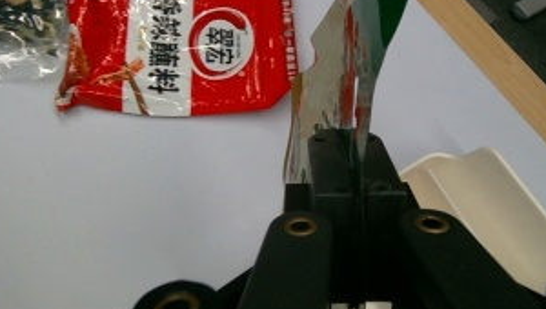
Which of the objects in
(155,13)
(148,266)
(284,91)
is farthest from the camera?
(155,13)

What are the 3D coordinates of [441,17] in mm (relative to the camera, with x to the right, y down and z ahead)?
(201, -164, 447)

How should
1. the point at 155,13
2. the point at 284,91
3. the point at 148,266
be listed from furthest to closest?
1. the point at 155,13
2. the point at 284,91
3. the point at 148,266

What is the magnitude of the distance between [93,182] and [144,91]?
8.8 cm

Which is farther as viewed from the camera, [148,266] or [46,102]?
[46,102]

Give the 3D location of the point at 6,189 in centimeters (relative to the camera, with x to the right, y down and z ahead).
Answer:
(-21.1, 2.8, 33.4)

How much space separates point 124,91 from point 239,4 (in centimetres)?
14.4

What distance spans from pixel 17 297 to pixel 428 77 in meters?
0.41

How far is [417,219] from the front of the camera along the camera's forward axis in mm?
72

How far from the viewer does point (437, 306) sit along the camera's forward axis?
5.6cm

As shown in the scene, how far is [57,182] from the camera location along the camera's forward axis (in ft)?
1.11

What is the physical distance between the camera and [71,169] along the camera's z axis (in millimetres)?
343

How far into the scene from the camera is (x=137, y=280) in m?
0.32

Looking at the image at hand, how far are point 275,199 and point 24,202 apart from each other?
0.20m

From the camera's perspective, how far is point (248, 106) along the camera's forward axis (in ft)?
1.18

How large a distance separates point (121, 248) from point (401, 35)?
0.34 m

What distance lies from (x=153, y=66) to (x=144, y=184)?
0.361 feet

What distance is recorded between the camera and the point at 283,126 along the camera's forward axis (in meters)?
0.37

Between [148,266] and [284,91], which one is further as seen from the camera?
[284,91]

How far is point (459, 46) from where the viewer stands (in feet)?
1.43

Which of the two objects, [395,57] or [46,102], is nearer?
[46,102]

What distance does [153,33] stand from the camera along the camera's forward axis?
37.9 cm

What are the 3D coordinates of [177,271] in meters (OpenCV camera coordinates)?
(-0.074, 0.092, 0.323)
